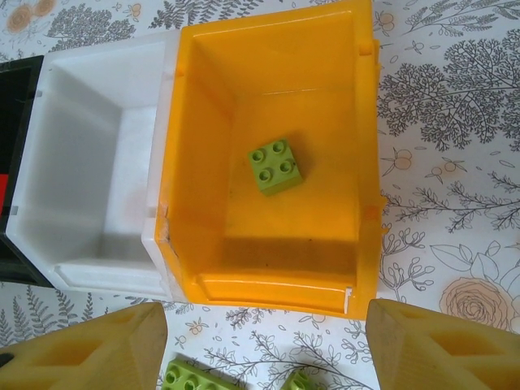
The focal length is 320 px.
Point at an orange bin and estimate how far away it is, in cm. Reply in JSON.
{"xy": [291, 75], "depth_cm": 23.8}
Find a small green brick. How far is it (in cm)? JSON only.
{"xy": [273, 162], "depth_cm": 22.9}
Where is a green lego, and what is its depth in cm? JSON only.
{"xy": [183, 377], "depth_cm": 23.0}
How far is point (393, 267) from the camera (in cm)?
21.3
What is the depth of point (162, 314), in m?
0.091
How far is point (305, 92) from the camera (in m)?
0.254
